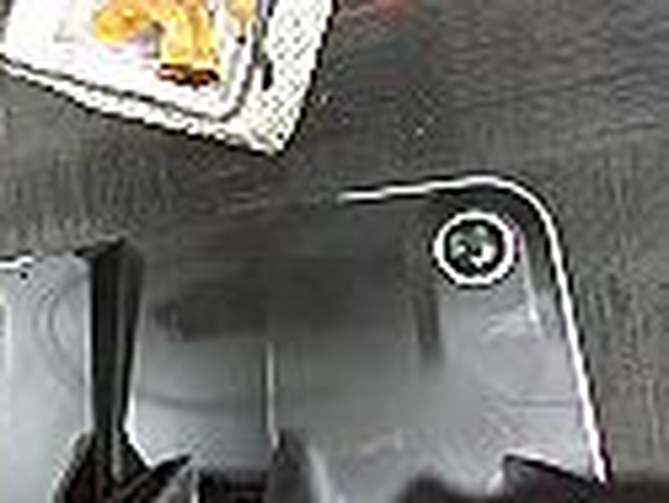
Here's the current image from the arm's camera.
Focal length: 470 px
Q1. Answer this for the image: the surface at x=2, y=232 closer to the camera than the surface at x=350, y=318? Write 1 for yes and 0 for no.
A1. 0

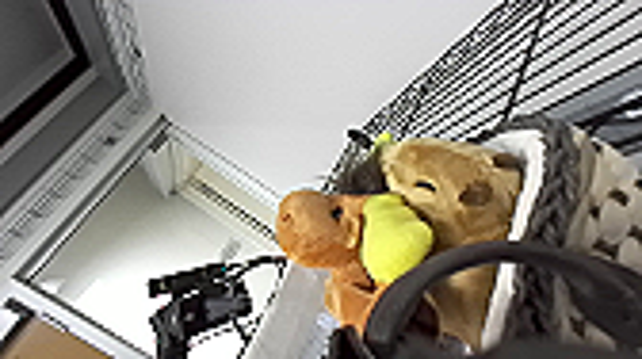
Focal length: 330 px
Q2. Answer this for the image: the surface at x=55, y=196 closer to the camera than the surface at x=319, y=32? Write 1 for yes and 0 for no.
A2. 0

